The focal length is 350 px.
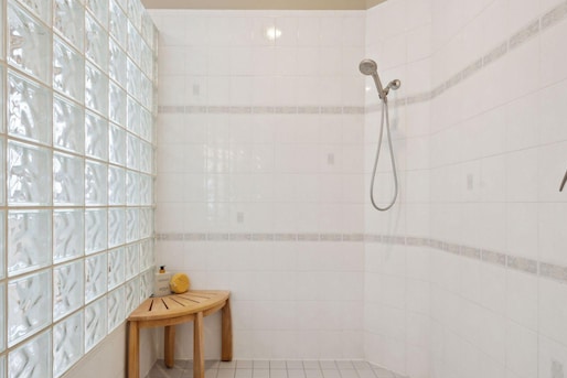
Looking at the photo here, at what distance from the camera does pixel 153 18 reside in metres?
2.24

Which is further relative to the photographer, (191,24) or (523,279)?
(191,24)

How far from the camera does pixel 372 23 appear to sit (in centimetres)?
228

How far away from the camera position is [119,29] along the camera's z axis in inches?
63.9

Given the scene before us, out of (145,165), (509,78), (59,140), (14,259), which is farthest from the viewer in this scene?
(145,165)

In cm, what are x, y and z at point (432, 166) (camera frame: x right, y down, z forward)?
(83, -12, 199)

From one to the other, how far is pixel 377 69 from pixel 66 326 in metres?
2.12

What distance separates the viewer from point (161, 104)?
2.22 metres

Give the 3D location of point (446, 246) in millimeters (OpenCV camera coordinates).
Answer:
(834, 298, 1837)

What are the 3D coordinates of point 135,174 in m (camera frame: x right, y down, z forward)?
(-0.79, -0.08, 1.82)

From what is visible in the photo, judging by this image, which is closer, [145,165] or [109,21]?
[109,21]

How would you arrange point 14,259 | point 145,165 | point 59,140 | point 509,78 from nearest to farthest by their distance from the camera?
point 14,259
point 59,140
point 509,78
point 145,165

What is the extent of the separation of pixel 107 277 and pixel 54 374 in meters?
0.44

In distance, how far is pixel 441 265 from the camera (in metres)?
1.88

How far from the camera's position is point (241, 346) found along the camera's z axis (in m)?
2.22

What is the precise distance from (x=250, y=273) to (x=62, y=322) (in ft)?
4.10

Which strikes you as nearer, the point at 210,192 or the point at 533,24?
the point at 533,24

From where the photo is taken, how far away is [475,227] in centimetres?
160

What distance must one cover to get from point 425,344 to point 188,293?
1.43m

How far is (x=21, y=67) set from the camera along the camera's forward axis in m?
0.93

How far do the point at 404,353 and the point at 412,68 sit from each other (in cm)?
169

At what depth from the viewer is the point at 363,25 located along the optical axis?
91.1 inches

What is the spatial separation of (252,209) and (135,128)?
0.86 metres
